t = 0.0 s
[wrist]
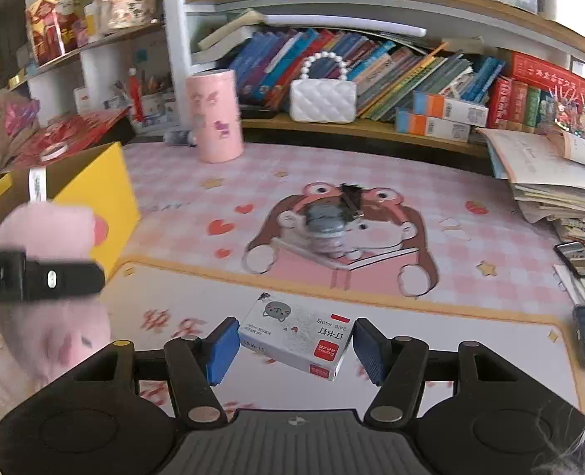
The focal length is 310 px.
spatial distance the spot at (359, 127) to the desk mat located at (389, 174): 14.1 centimetres
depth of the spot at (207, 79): 46.0 centimetres
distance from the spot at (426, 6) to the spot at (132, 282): 70.0 centimetres
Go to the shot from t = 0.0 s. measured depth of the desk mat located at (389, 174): 49.1 centimetres
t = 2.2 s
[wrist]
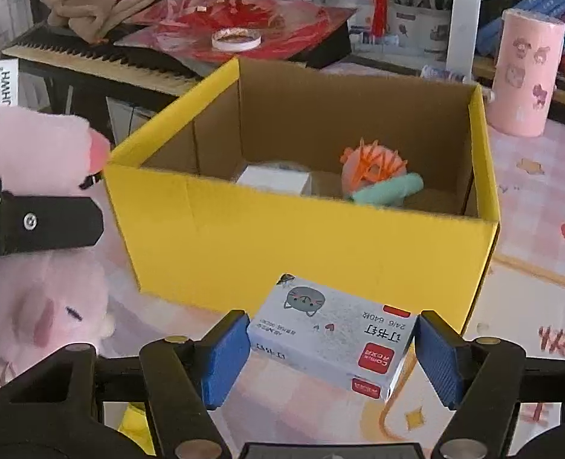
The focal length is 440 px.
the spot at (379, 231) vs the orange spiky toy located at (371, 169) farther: The orange spiky toy located at (371, 169)
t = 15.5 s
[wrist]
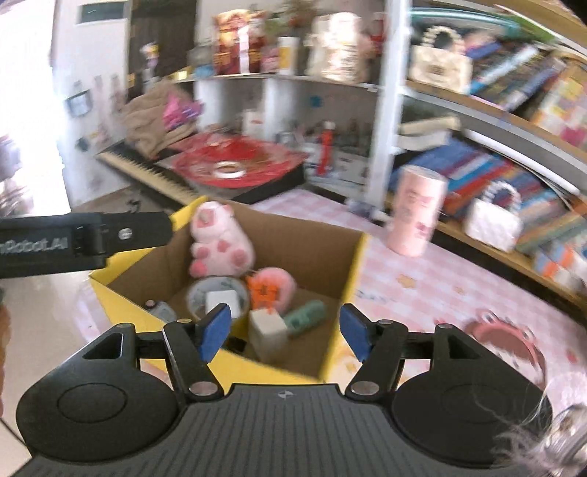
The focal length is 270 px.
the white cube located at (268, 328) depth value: 27.8 centimetres
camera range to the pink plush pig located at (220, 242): 34.8 centimetres
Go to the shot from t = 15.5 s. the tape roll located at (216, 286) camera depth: 35.6 centimetres
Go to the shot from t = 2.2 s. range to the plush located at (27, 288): 13.8 centimetres
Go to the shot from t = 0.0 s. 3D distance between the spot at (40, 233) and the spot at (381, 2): 67.8 centimetres
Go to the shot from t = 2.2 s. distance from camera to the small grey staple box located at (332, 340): 12.7 centimetres
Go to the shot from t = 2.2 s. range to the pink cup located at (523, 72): 49.5 centimetres
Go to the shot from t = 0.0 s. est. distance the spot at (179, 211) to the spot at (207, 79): 23.3 centimetres
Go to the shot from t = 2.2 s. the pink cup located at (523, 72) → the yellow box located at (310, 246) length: 43.1 centimetres
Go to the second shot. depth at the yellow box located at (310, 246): 25.9 centimetres
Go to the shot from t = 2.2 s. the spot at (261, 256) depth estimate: 27.8 centimetres
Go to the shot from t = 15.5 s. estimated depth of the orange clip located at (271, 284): 31.1 centimetres
